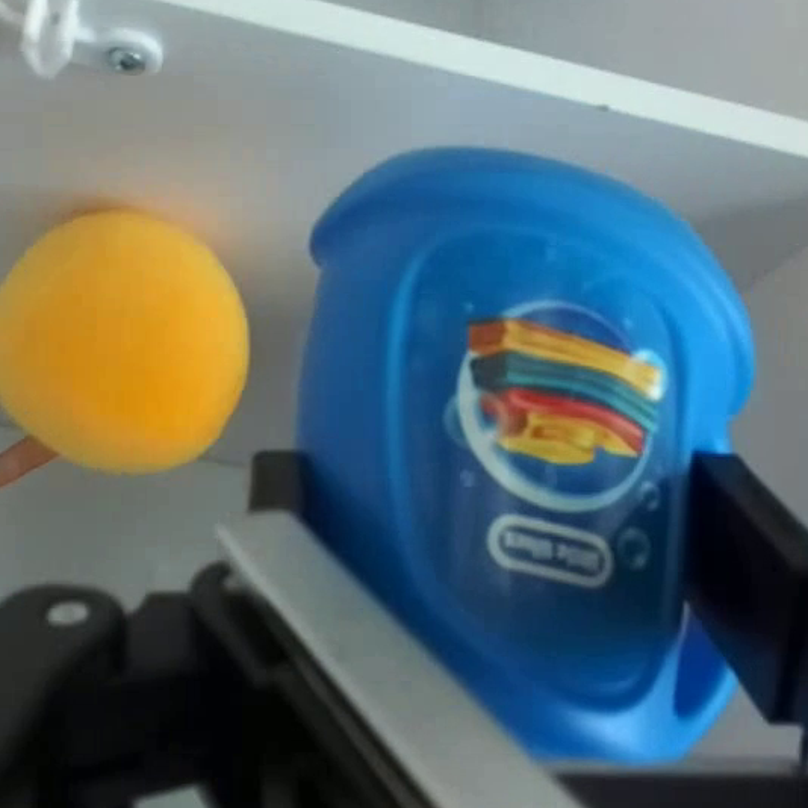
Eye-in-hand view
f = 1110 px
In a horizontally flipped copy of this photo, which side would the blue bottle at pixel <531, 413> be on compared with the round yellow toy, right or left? Left.
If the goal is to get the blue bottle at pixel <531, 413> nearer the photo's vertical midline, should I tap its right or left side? Right.
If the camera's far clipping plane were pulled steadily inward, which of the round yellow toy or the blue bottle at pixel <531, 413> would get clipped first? The round yellow toy.
